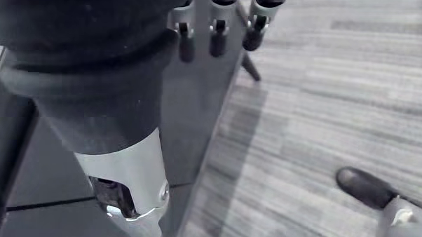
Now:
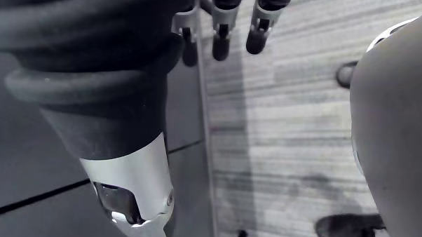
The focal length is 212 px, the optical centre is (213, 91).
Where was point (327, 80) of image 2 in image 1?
[326, 176]
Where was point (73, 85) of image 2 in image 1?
on the gripper
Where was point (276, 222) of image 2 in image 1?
out of view
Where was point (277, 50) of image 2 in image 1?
[293, 127]
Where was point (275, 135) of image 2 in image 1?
[260, 200]
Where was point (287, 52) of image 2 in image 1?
[301, 133]
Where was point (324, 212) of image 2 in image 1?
out of view
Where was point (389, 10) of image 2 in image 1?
[406, 142]
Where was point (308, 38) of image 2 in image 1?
[324, 131]
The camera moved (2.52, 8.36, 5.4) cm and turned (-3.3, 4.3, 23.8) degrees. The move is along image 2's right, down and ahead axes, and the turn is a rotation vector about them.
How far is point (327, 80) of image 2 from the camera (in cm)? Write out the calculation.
In image 1: (326, 176)
Lens distortion: small
Without the rotation = (326, 176) rotated by (3.3, -4.3, -23.8) degrees = (326, 113)
Parallax in y = 113 - 80 = 33 px
Pixels from centre = 113 - 91 = 22 px
Depth = (focal length * move down - pixels from centre * move ahead) / parallax = (212 * 8.36 - 22 * 5.4) / 33 = (1772.32 - 118.8) / 33 = 1653.52 / 33 = 50.1 cm
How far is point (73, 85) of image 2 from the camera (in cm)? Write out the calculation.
In image 1: it moves with the camera, so can't triangulate
Depth ~ 4.8 cm
